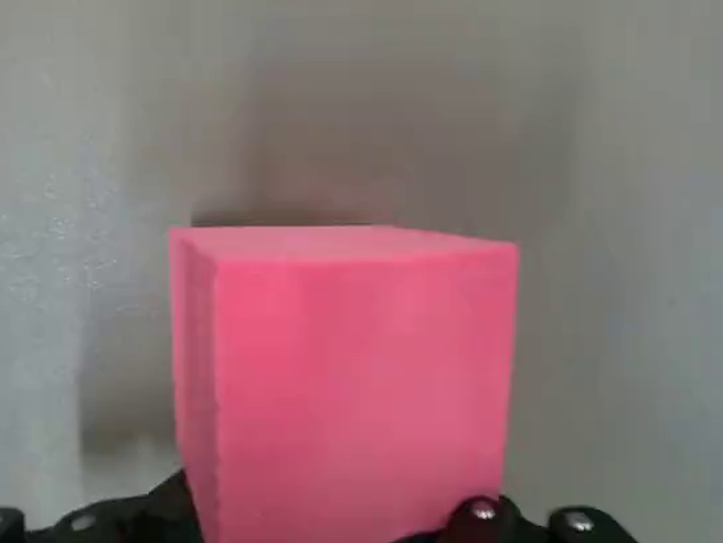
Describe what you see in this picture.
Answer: A pink block sits between the black fingers of a gripper, in front of a plain, blurry grey surface with soft shadows on it.
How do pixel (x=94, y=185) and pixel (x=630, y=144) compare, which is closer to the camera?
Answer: Pixel (x=94, y=185)
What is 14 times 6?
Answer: 14 times 6 is 84.
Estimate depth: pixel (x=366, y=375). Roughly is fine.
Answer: 4 inches
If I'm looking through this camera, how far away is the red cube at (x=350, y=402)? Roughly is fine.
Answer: 4 inches
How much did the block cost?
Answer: The photo can't show what the block cost, so I can't tell.
